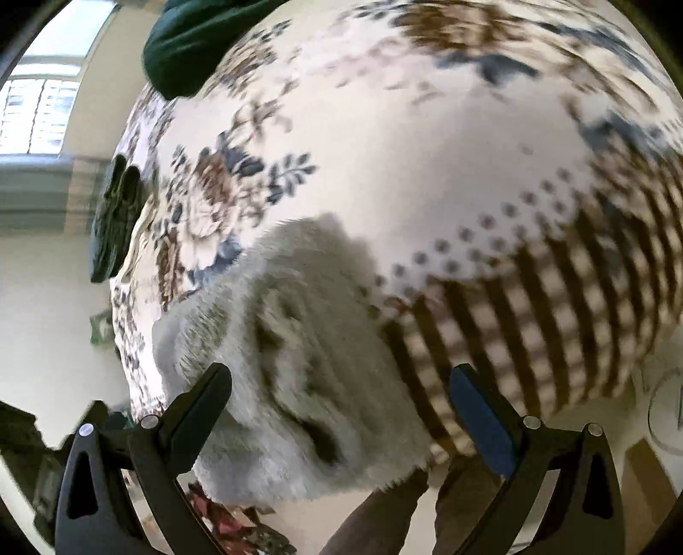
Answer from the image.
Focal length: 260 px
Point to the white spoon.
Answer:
Can't see any white spoon
Say the depth of the floral bedspread seen at 427,149. Report lengths in centimeters. Round it.
Answer:
19 cm
What's nearer the camera in this picture, the surface at 459,448 or the surface at 518,245?
Answer:
The surface at 518,245
